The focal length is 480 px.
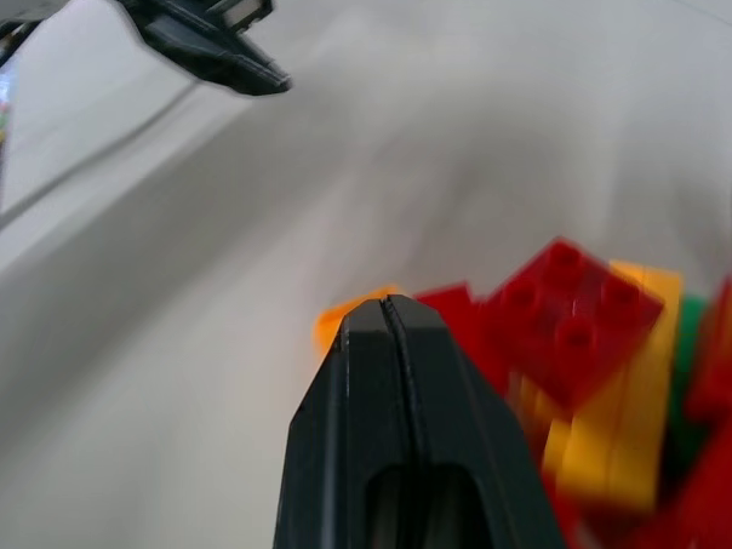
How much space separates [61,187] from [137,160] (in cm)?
5.0

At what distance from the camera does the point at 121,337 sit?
207 mm

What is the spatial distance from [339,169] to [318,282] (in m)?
0.067

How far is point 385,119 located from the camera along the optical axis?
25.2cm

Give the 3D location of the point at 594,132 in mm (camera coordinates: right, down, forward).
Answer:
(106, -66, 221)

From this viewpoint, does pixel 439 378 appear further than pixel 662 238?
No

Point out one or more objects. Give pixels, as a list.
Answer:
- orange brick [329,329]

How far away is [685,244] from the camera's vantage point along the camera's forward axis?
179mm

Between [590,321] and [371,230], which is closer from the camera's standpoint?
[590,321]

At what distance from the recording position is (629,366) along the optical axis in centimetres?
12.1

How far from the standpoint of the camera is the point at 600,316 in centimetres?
11.5

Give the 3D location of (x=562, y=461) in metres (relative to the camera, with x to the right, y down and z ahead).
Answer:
(0.047, 0.044, 0.113)

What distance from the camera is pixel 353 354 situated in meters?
0.071

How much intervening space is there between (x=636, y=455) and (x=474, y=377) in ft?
0.225

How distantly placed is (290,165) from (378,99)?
0.207 feet

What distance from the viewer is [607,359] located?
10.9cm

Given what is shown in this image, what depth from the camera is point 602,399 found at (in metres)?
0.119

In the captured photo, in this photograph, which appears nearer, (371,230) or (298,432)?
(298,432)
